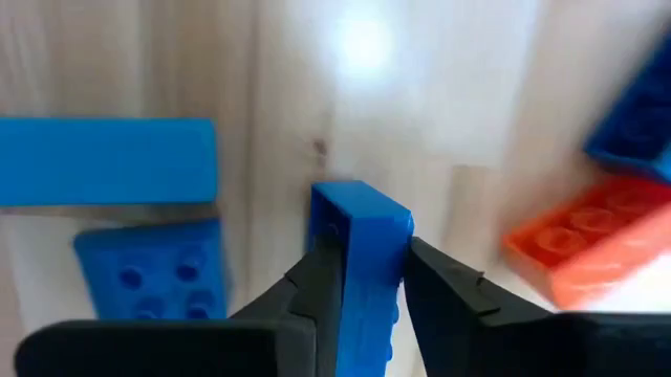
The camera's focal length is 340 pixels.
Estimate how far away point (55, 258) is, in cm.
11.4
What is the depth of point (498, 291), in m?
0.067
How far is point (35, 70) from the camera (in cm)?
9.7
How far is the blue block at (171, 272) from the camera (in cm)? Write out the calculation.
Physical size ~ 4.1 cm
Edges: (86, 279), (223, 268)
Size in pixels = sqrt((223 - 86)**2 + (279 - 268)**2) = 137 px
Depth = focal length * physical size / size in pixels = 340 * 4.1 / 137 = 10.2 cm
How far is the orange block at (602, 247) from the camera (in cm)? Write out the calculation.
Physical size ~ 3.4 cm
Edges: (576, 199), (620, 280)
Size in pixels = sqrt((620 - 576)**2 + (280 - 199)**2) = 92 px
Depth = focal length * physical size / size in pixels = 340 * 3.4 / 92 = 12.6 cm
